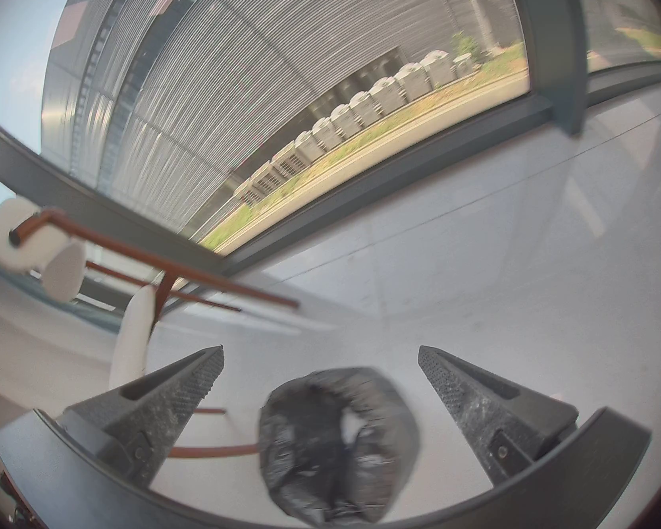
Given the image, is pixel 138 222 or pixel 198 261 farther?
pixel 198 261

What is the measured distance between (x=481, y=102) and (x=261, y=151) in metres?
0.66

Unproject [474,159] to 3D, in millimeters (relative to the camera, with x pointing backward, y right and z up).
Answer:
(-462, 404, 285)

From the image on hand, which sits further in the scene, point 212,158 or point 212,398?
point 212,398

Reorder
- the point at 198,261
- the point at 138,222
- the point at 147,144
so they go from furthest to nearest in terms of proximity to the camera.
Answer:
the point at 198,261 > the point at 138,222 > the point at 147,144

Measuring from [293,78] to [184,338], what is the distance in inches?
56.69

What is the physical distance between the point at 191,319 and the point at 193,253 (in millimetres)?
528

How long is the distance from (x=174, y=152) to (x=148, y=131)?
0.11 metres

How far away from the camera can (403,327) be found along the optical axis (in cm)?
44.2

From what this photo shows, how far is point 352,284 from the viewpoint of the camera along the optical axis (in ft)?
1.84

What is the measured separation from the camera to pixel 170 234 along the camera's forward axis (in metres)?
0.76

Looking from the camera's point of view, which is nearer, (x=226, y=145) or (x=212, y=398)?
(x=226, y=145)

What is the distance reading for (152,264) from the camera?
0.31 metres

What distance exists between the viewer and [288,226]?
0.75 m

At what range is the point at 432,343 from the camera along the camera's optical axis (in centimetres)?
39.6

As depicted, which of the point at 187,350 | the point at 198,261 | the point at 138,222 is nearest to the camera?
the point at 138,222

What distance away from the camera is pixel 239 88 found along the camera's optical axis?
1.210 feet

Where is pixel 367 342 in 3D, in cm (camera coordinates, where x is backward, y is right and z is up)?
(-47.8, 8.7, -18.6)

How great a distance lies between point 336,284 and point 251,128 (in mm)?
502

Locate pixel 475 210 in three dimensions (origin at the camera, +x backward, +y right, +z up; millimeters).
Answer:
(-425, 350, 124)

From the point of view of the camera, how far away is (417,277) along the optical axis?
1.521ft

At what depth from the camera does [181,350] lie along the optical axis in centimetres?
107.7

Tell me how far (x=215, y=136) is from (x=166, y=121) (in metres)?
0.15
